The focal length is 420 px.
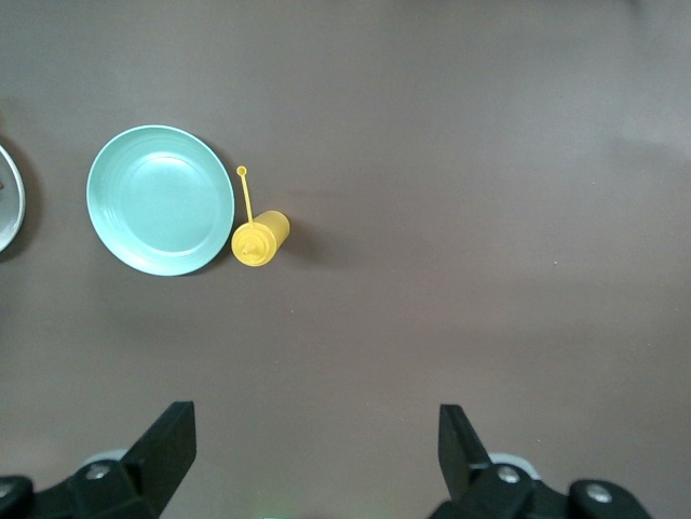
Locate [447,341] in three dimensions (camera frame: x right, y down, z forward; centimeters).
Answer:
(14.6, 11.7, 61.3)

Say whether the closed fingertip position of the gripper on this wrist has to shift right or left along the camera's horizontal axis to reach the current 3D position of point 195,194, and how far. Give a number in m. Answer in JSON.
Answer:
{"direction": "left", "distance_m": 0.197}

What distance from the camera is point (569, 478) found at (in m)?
0.657

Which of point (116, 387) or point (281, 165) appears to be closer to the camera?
point (281, 165)

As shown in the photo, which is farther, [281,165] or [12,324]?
[12,324]

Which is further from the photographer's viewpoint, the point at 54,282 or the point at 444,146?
the point at 54,282

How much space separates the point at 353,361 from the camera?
622 millimetres

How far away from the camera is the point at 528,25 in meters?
0.527

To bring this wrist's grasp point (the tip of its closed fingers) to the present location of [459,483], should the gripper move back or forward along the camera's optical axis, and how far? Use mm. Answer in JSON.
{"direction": "back", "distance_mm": 44}

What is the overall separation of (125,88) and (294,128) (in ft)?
0.751

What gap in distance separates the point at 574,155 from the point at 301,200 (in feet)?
1.226

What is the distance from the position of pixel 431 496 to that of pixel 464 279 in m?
0.362

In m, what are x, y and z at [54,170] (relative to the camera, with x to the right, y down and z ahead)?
(-0.406, -0.126, 0.572)

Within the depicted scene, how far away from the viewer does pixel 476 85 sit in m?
0.542

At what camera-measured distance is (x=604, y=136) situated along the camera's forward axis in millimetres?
553

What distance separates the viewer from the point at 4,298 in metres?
0.611

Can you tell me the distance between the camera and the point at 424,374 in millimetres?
624

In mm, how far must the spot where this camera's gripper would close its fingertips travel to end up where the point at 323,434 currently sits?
528

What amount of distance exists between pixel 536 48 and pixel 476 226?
0.784 feet

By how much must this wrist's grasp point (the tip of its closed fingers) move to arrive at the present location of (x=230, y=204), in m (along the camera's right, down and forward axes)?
(-0.145, -0.134, 0.390)

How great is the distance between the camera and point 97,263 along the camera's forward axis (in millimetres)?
598

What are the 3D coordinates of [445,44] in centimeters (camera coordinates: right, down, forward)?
(12.5, -27.7, 53.3)

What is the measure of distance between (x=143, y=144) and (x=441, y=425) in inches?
21.64

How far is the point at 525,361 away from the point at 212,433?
492mm

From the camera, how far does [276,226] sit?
48.9cm
